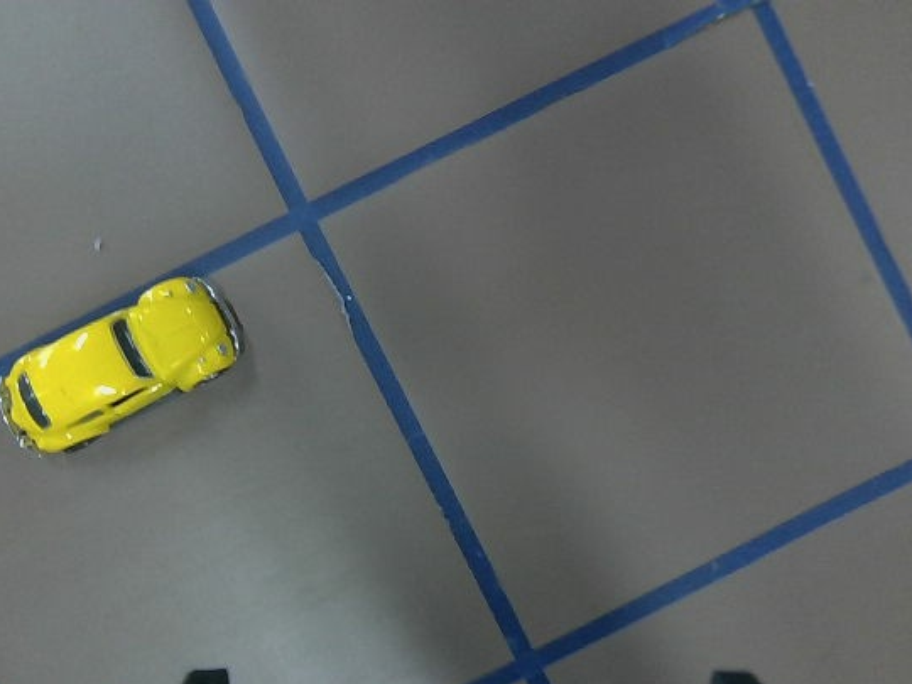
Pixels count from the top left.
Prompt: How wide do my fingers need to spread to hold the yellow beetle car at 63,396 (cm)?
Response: The yellow beetle car at 63,396: about 4.3 cm.

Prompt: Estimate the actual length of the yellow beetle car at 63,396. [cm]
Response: About 11.7 cm.

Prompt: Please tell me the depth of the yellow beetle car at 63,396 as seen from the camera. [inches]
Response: I'd estimate 13.8 in.

